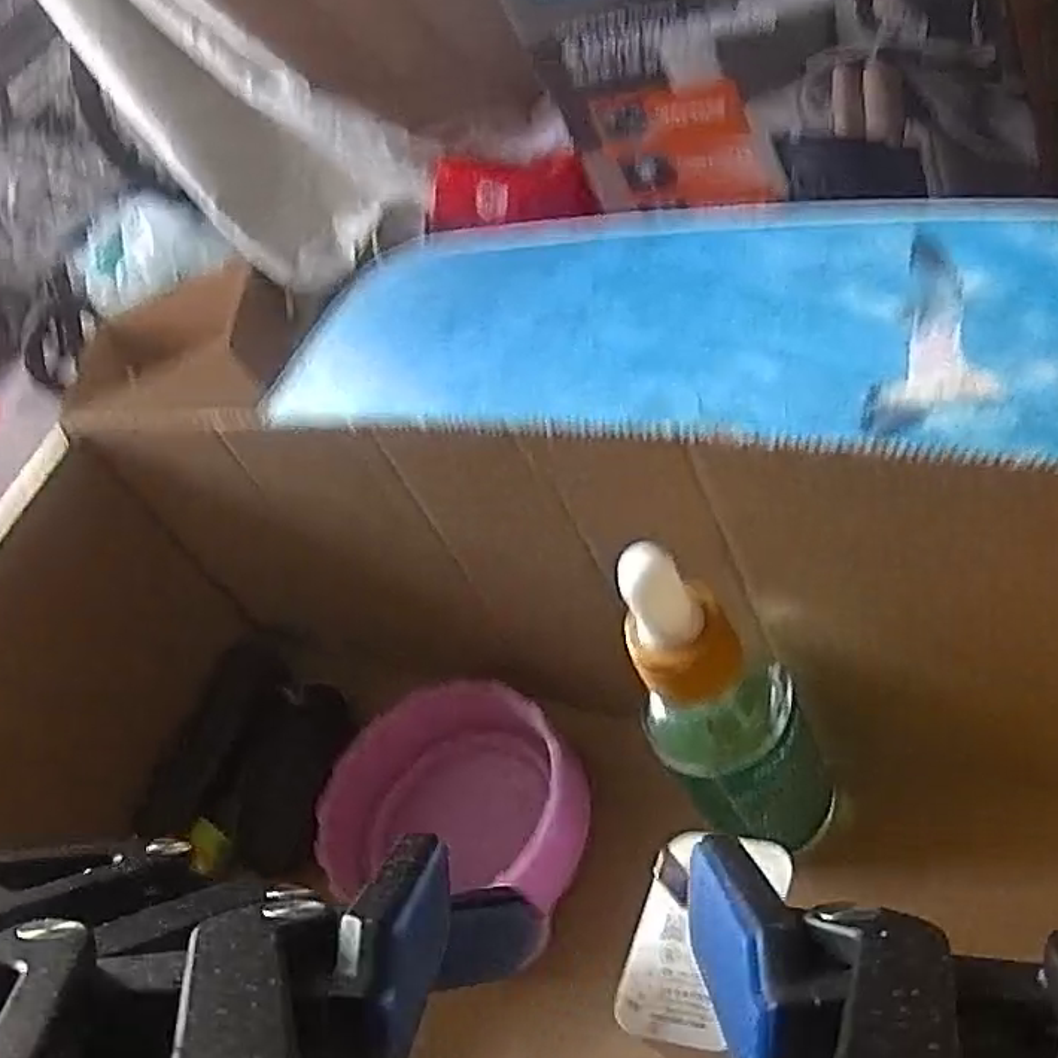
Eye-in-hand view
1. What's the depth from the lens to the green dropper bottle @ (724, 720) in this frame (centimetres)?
23.1
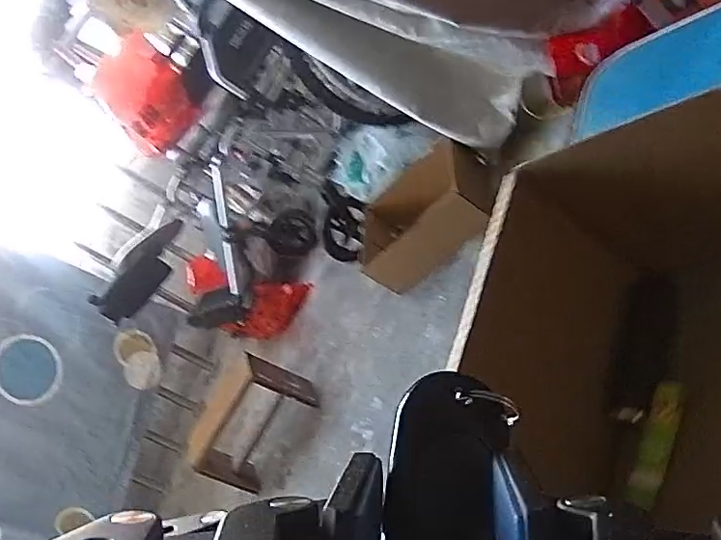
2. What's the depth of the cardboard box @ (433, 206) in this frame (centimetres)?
161.8
